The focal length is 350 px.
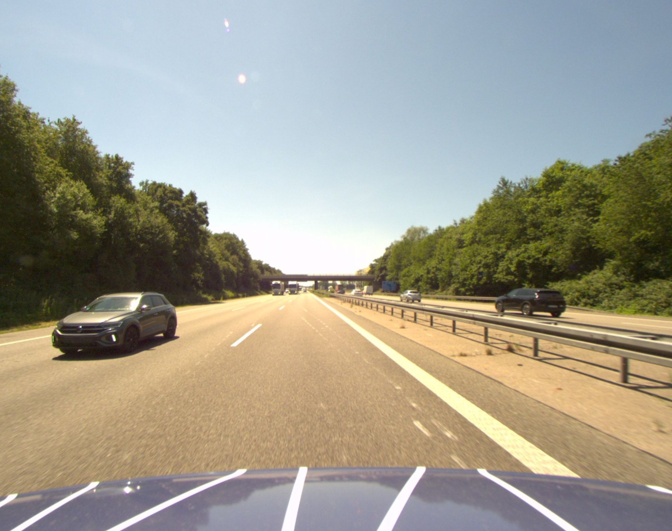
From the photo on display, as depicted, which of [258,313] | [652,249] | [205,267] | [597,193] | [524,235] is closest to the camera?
[258,313]

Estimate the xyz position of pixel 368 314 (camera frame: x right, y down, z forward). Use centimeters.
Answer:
(172, 291, 2023)

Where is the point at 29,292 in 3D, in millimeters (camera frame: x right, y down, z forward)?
(-20189, 1790, 20867)

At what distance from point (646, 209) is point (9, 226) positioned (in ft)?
156

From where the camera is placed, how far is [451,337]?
36.7 ft

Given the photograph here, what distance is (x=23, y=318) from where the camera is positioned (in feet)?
53.8

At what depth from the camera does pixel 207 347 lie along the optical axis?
9832 millimetres

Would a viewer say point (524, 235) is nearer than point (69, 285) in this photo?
No

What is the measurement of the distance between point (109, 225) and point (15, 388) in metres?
29.2

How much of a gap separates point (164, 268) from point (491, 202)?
53267mm

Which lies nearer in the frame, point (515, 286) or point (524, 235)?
point (515, 286)

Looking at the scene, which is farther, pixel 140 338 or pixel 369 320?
pixel 369 320

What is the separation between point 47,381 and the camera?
6.02 m

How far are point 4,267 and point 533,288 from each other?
172 feet

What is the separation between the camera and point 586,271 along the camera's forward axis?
39737 mm

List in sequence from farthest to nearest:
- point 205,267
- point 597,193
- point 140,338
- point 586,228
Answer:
point 205,267
point 597,193
point 586,228
point 140,338

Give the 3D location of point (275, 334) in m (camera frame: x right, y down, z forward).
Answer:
(-2.28, 2.56, 12.45)

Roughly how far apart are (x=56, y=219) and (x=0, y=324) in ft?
30.0

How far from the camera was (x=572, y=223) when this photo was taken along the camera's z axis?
139 ft

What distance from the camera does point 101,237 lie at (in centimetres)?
2777

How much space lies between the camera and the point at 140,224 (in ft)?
112

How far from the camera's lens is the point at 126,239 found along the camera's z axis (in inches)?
1243

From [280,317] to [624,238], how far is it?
3288 centimetres
